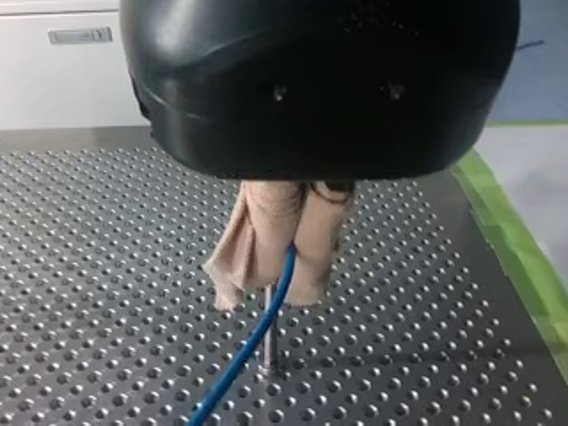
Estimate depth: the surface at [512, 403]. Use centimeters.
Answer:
35.1
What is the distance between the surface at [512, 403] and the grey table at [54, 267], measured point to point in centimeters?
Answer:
36.4
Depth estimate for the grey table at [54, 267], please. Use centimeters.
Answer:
45.1
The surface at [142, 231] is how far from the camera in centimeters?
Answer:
49.6
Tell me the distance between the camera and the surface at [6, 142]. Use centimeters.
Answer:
63.7
